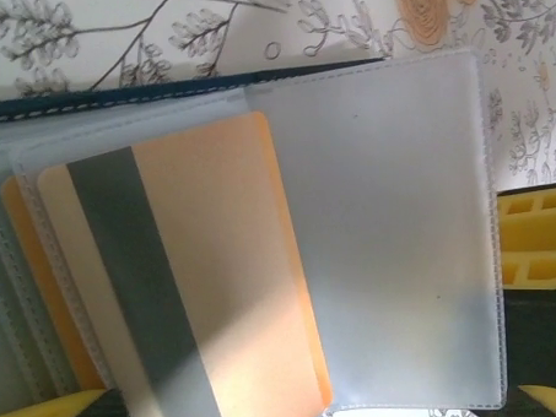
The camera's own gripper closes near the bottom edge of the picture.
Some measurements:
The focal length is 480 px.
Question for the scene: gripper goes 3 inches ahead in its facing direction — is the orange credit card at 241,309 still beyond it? No
